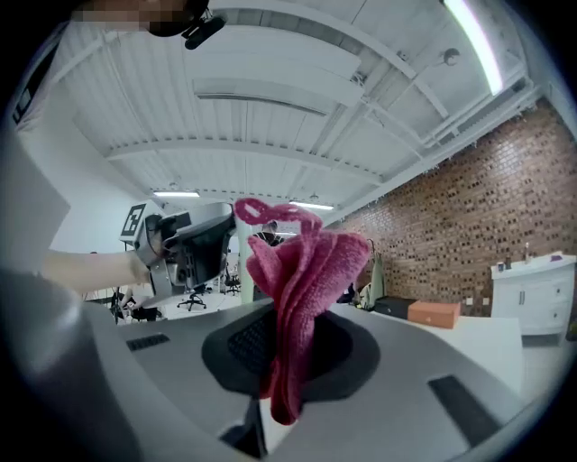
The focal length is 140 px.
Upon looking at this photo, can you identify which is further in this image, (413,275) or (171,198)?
(171,198)

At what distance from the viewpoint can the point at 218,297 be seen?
3808 mm

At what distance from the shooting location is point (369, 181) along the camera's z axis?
2.594m

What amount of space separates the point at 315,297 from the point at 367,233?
11.233 ft

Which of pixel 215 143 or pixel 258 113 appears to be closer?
pixel 258 113

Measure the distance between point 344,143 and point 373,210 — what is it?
1.676 metres

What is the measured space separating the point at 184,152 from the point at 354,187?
3.722m

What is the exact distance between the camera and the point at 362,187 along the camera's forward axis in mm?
3082

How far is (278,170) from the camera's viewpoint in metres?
2.663

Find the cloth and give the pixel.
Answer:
(302, 289)

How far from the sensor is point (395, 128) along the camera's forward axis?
1.379 metres

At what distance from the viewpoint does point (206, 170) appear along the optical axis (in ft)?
8.084

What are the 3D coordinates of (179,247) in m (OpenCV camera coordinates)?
(-0.160, 0.022, 0.161)

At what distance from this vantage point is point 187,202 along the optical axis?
374.4cm

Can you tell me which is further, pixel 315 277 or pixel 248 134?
pixel 248 134

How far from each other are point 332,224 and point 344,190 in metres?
1.459

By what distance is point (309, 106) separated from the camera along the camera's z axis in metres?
1.122

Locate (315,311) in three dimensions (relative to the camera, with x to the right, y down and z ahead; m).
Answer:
(0.015, 0.051, 0.079)
